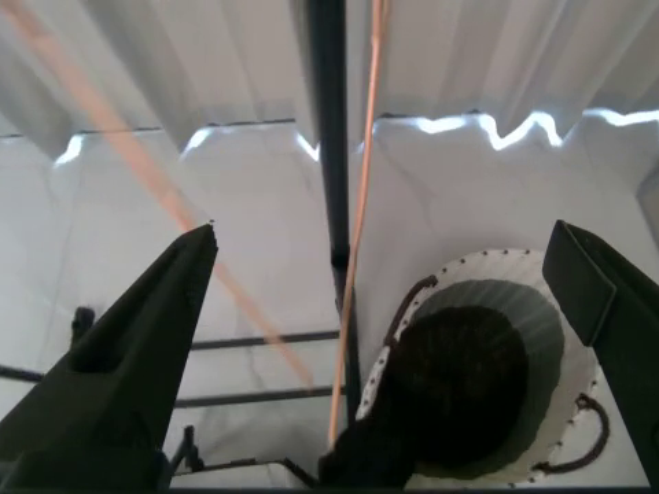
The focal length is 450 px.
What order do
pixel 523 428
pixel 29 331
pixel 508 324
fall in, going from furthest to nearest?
pixel 29 331, pixel 508 324, pixel 523 428

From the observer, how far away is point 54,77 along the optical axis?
1.22 meters

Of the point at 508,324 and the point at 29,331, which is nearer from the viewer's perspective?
the point at 508,324

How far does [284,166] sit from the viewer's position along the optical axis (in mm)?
1381

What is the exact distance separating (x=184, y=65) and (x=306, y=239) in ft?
1.88

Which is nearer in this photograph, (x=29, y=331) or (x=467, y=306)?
(x=467, y=306)

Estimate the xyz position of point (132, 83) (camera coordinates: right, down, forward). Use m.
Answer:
(-0.496, -0.414, 1.134)

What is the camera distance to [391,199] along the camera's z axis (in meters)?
1.33

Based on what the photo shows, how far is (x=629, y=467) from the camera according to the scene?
101.5cm

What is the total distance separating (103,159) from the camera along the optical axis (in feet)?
4.64

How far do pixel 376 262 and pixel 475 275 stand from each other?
428 mm

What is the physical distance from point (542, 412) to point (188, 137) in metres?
1.21

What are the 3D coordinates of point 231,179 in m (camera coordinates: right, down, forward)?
(-0.299, -0.208, 1.374)

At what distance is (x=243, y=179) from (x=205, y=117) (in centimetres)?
22.9

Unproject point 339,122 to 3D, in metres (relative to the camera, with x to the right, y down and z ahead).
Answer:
(0.007, -0.080, 0.285)

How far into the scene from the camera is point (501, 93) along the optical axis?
1.28 meters

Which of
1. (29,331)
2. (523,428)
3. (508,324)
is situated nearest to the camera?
(523,428)

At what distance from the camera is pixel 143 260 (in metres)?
1.29

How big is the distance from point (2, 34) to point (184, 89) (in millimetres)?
423

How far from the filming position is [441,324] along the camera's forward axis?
106.1cm

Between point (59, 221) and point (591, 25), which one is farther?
point (59, 221)

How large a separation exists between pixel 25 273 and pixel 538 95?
156.7cm

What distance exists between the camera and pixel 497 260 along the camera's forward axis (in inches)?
30.98
